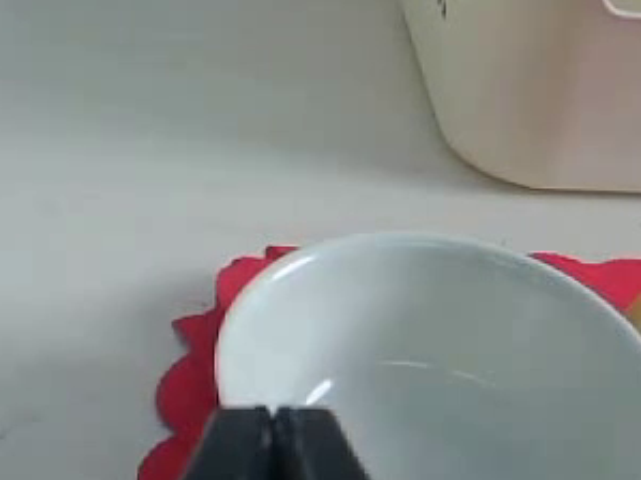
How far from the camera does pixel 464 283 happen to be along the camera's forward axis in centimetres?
33.9

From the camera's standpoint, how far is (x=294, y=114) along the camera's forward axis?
0.499 m

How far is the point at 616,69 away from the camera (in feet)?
1.365

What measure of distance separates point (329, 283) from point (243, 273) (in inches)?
2.66

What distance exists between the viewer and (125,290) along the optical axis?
0.387 metres

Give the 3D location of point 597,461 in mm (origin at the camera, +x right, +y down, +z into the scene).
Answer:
(77, 62, 302)

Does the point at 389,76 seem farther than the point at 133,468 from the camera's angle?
Yes

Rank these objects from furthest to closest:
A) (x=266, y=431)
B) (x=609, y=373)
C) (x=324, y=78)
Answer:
(x=324, y=78) > (x=609, y=373) > (x=266, y=431)

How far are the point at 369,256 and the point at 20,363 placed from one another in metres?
0.123

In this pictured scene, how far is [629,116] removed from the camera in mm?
433

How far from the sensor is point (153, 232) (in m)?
0.415

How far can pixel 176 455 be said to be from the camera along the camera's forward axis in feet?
1.069

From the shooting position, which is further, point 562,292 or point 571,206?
point 571,206

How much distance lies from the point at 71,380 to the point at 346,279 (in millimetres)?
98

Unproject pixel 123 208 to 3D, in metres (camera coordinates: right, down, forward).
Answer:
(-0.080, -0.013, 0.426)

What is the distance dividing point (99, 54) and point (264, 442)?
0.451 meters

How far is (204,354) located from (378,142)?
0.543 ft

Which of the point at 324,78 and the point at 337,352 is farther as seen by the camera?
the point at 324,78

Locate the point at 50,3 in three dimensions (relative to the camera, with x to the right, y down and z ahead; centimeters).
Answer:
(-14.8, -13.0, 56.9)

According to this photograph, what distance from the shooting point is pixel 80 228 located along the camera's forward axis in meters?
0.413

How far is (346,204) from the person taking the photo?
1.455ft

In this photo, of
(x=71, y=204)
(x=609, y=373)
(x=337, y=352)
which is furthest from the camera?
(x=71, y=204)

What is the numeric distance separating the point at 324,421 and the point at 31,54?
44.8cm
